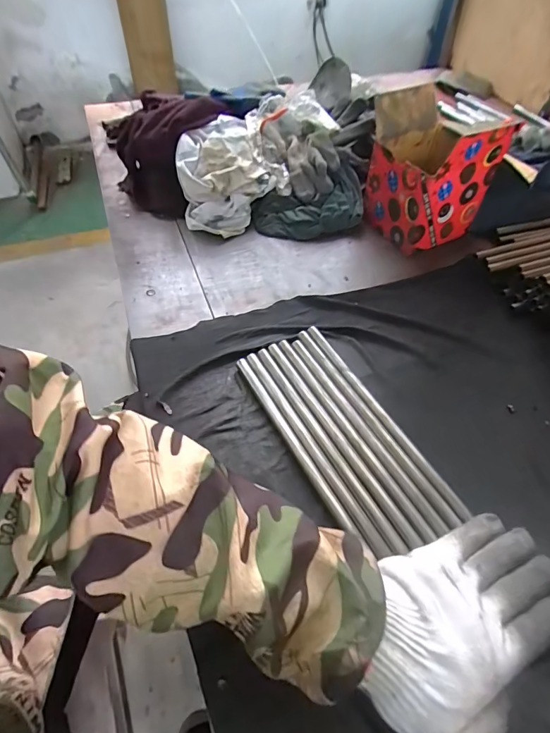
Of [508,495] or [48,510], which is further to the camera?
[508,495]

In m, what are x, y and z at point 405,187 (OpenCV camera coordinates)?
(0.185, -0.254, 0.571)

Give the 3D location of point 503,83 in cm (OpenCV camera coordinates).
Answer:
(58.3, -72.1, 103.0)

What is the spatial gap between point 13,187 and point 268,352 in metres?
1.67

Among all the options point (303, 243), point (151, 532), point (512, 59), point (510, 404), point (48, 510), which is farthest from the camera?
point (512, 59)

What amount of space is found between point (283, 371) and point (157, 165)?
42.2cm

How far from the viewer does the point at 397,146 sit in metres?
0.62

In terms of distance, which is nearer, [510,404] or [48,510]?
[48,510]

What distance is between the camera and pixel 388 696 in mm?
253

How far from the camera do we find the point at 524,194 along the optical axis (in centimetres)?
64.3

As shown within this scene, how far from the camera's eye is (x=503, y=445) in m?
0.42

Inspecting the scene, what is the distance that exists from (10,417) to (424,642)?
279 mm

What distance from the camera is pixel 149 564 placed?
8.79 inches

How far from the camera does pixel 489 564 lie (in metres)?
0.31

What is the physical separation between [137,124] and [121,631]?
1005 millimetres

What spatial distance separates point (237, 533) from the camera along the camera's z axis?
23.0 centimetres

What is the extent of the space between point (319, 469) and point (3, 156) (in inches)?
67.19

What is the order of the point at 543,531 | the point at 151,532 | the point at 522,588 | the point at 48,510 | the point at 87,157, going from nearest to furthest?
1. the point at 48,510
2. the point at 151,532
3. the point at 522,588
4. the point at 543,531
5. the point at 87,157

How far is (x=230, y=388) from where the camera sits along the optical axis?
45.6 cm

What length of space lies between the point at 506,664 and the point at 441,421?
0.739 ft

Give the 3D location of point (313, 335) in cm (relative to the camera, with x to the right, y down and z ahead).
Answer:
(4.8, -3.8, 50.1)

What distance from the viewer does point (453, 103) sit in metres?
1.00
